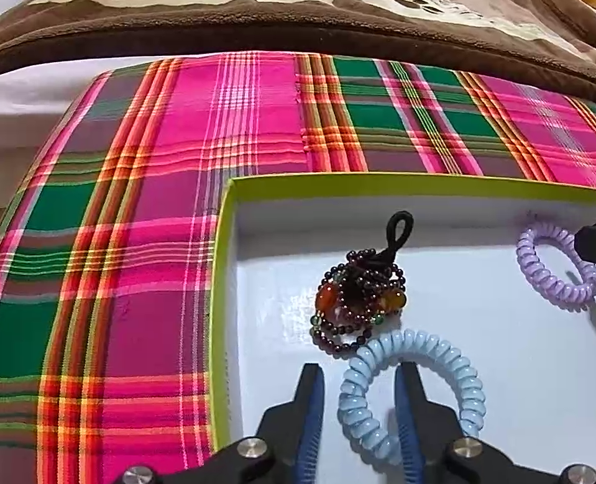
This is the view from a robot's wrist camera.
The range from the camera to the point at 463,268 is 168 mm.
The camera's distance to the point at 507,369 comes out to 135 mm.
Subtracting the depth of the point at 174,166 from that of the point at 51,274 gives -50 mm.
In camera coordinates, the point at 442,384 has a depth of 131 mm.
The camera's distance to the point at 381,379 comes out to 133 mm.
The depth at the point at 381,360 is 133 mm.
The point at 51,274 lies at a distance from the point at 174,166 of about 90 mm.
